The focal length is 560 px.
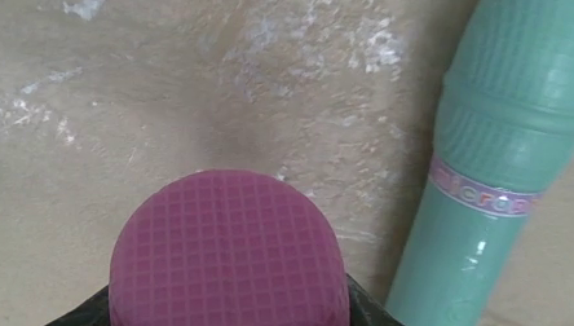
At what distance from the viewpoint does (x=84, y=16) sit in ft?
0.573

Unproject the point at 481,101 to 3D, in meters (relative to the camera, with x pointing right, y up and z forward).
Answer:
(0.056, 0.017, 0.161)

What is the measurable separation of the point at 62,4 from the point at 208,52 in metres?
0.047

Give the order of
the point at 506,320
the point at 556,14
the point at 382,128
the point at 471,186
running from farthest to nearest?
the point at 506,320
the point at 382,128
the point at 471,186
the point at 556,14

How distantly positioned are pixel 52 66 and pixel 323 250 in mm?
125

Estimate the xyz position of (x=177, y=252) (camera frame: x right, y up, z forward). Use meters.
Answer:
(-0.019, -0.016, 0.095)

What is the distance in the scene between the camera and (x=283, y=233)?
0.098 metres

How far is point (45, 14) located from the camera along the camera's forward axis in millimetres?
173

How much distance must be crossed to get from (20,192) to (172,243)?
4.92 inches

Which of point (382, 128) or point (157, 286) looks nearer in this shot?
point (157, 286)

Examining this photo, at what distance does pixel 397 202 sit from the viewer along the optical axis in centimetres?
21.2

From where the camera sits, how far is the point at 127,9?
0.175m

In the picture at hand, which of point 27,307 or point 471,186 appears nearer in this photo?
point 471,186

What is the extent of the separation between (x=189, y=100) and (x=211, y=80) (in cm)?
1.0

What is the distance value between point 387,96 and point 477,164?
0.139 ft

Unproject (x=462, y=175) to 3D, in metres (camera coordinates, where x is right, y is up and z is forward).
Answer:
(0.054, -0.004, 0.172)

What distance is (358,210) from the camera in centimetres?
21.1

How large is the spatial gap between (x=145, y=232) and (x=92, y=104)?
0.102m

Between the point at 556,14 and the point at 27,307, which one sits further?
the point at 27,307

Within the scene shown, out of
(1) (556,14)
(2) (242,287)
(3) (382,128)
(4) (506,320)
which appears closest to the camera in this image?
(2) (242,287)

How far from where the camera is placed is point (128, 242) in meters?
0.098

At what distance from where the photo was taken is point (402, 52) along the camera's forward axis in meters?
0.189

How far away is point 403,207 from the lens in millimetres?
213
